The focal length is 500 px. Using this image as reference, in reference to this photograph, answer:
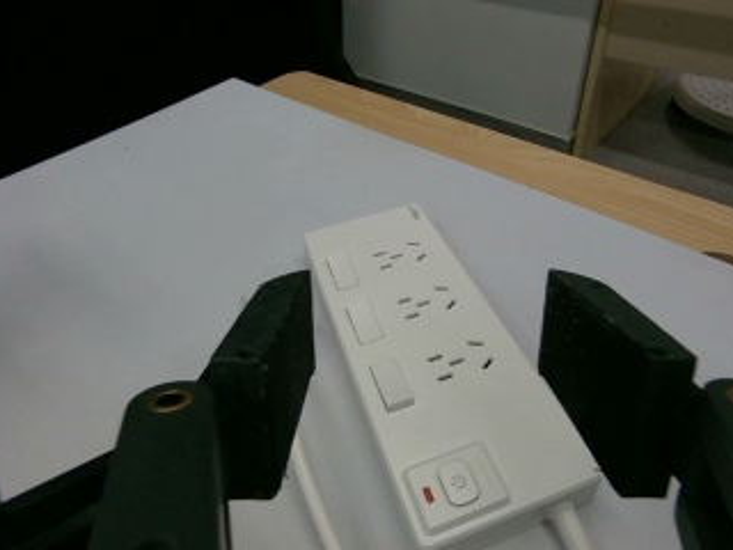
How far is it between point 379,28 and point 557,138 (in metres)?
0.672

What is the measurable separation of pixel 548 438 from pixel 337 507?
101 mm

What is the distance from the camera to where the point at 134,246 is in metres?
0.391

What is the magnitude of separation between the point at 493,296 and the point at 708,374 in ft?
0.407

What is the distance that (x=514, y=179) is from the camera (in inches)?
17.23

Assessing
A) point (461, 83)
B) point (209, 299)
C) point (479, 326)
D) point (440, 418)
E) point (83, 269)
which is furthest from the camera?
point (461, 83)

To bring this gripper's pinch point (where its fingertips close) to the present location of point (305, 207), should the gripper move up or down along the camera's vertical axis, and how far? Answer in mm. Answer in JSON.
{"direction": "up", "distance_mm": 61}

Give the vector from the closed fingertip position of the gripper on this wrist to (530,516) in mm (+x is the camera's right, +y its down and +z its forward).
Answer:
(55, 95, 93)

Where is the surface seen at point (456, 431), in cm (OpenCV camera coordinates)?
(4.1, 7.1, 22.5)

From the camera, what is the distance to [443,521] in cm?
19.6

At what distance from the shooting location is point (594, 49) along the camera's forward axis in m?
1.263

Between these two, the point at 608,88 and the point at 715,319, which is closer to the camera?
the point at 715,319

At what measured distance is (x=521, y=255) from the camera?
13.36 inches

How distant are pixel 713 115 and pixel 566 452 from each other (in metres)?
1.671

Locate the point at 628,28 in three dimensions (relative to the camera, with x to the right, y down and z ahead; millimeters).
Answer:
(653, -614, 1205)

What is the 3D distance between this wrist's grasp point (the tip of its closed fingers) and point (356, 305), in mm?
176

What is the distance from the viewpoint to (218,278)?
1.160 feet

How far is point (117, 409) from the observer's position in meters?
0.283

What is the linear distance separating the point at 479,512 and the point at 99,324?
266 mm

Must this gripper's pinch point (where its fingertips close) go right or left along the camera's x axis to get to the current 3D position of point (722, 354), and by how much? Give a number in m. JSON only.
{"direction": "right", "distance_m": 0.184}

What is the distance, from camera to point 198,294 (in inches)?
13.55

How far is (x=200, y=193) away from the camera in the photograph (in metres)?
0.435

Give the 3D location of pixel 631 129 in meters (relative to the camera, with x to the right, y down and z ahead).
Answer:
(0.870, -0.478, 1.595)

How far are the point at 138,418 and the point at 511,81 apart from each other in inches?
61.50

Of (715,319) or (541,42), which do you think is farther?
(541,42)

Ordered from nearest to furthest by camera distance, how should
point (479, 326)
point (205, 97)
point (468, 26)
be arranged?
point (479, 326) < point (205, 97) < point (468, 26)

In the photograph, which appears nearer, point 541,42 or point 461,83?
point 541,42
